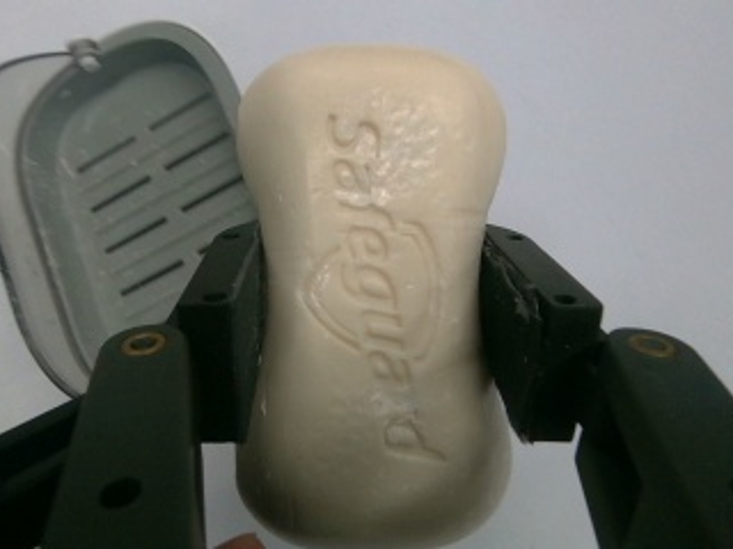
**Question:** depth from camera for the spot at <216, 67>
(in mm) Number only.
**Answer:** 152

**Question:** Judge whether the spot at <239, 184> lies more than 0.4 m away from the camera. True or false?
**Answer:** False.

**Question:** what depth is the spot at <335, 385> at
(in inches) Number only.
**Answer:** 3.0

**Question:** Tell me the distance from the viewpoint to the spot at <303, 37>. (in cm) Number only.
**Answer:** 21.6

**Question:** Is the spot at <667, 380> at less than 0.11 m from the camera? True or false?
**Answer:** True.

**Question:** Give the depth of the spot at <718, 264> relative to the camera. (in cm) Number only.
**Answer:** 21.3

